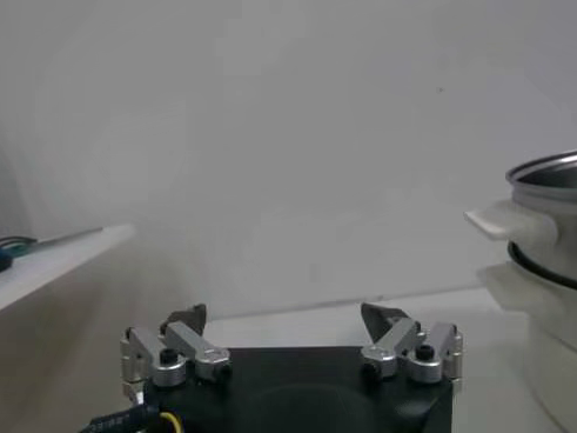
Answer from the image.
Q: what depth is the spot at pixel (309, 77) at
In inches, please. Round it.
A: approximately 25in
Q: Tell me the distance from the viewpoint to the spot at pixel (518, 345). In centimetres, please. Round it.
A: approximately 48cm
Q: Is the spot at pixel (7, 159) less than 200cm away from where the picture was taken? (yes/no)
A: yes
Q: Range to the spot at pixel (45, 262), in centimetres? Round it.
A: approximately 42cm
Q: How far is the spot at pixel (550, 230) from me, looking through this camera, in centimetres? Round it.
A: approximately 30cm
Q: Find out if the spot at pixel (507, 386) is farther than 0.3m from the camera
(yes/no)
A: yes
